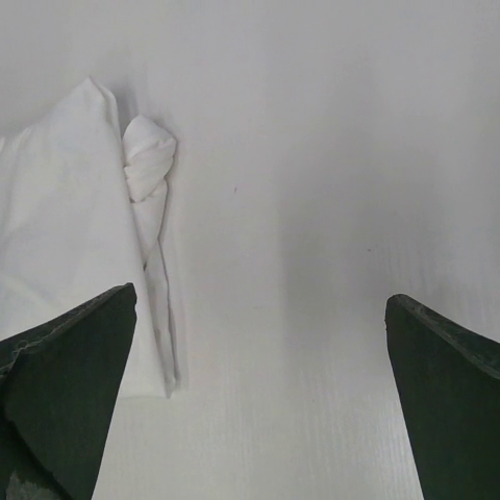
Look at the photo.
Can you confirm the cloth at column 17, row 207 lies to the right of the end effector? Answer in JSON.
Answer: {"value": false}
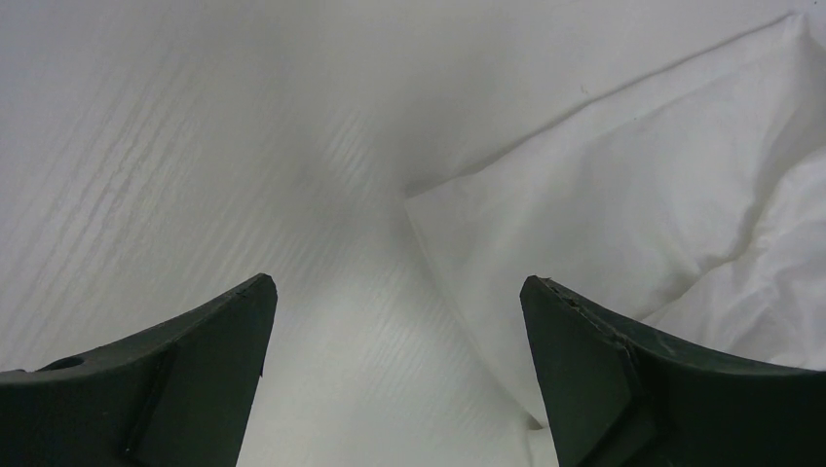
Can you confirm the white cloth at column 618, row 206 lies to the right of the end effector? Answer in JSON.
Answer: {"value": true}
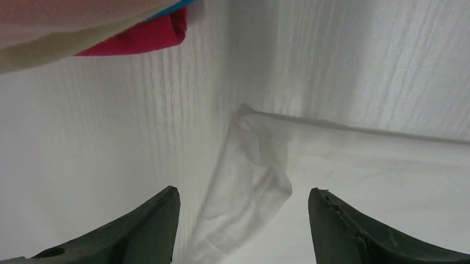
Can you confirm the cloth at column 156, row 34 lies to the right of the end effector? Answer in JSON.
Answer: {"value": false}
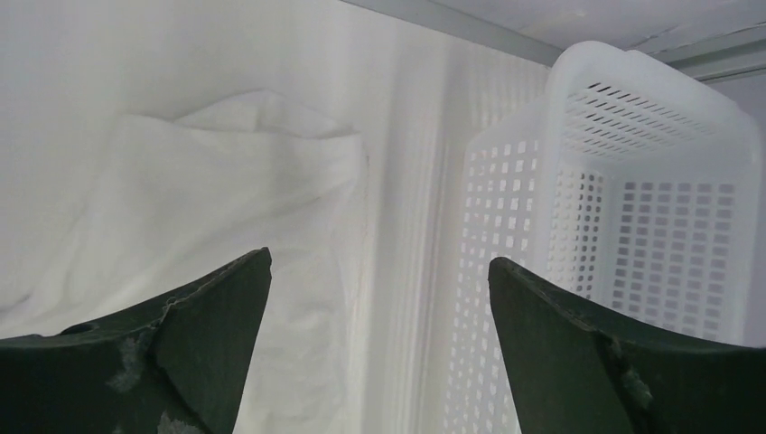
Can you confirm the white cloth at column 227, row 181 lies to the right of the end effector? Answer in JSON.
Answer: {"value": false}
